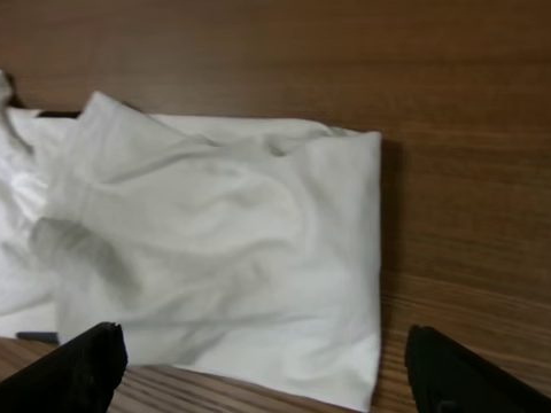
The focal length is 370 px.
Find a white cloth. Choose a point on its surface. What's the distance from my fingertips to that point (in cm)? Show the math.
Where the fingertips would meet: pixel (264, 342), depth ≈ 9.5 cm
White cloth: pixel (203, 244), depth ≈ 24.6 cm
Forward = object depth − fingertip depth = 24.6 − 9.5 = 15.1 cm
Right of the fingertips ≈ -4.0 cm
Down from the fingertips ≈ -0.9 cm
Straight-line distance = √(forward² + right² + down²) = √(15.1² + (-4.0)² + (-0.9)²) = 15.6 cm
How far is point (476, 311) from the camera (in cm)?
21.5
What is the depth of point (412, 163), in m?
0.234
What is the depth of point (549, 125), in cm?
20.9
